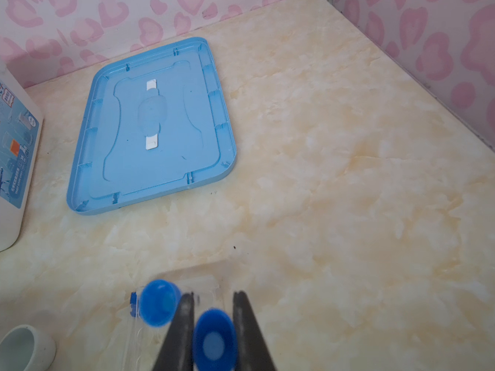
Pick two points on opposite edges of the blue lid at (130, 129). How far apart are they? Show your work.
Real size ≈ 25.1 cm
Edge pixels: (77, 144), (225, 103)
Size in pixels = √((225 − 77)² + (144 − 103)²) = 154 px
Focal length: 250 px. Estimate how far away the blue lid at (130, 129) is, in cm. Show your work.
Depth = focal length × real size ÷ size in pixels = 250 × 25.1 ÷ 154 = 40.7 cm
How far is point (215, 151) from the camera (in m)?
0.344
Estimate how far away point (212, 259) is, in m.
0.270
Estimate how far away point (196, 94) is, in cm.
41.9
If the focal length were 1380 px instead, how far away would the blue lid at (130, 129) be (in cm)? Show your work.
Depth = focal length × real size ÷ size in pixels = 1380 × 25.1 ÷ 154 = 224.9 cm
